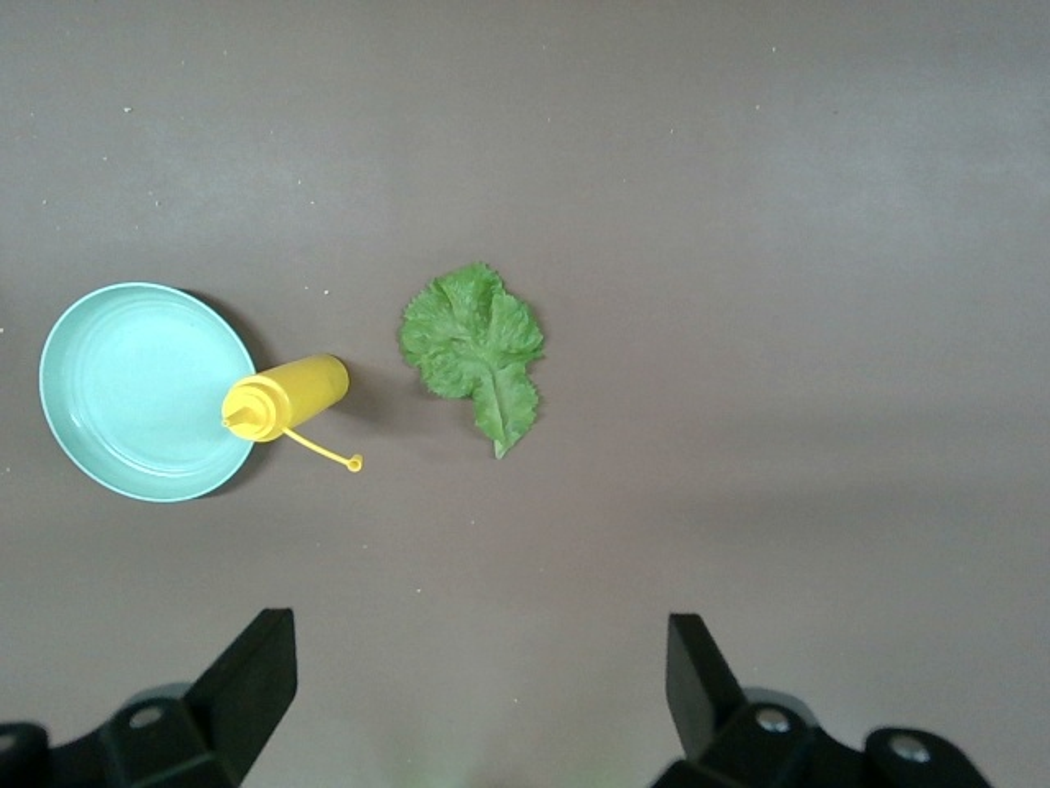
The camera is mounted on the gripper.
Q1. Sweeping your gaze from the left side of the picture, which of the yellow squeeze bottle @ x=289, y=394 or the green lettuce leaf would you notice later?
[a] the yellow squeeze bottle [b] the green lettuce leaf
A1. b

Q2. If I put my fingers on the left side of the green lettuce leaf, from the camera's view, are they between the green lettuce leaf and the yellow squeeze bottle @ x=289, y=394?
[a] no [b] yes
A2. b

